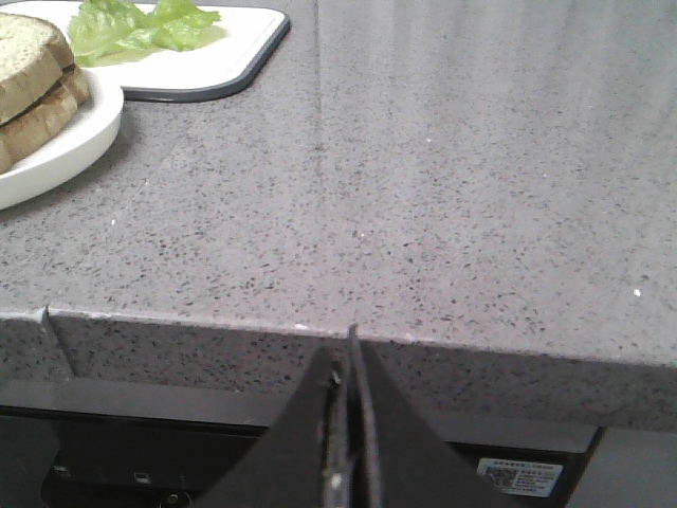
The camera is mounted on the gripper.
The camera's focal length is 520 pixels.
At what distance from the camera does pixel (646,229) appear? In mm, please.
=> 243 mm
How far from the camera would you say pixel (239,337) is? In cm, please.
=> 19 cm
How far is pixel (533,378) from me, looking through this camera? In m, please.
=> 0.19 m
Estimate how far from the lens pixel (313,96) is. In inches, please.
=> 15 in
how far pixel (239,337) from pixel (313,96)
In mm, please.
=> 228 mm
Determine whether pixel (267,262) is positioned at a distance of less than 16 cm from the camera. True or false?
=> false
